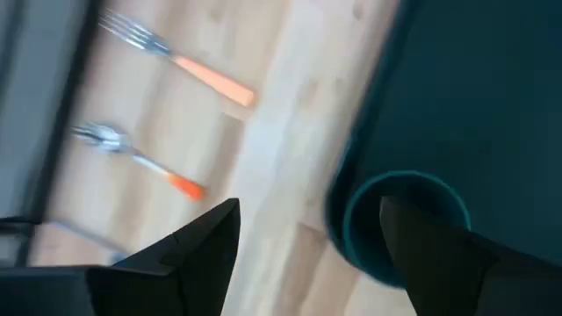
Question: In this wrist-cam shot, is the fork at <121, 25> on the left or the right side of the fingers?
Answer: left

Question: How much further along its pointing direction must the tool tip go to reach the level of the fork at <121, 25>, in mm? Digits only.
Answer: 294

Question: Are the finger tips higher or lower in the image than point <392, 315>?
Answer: higher

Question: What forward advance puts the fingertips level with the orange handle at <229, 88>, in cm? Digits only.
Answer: 24.3

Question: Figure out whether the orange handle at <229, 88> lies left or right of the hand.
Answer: left

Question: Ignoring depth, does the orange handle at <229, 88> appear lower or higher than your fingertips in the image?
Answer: higher

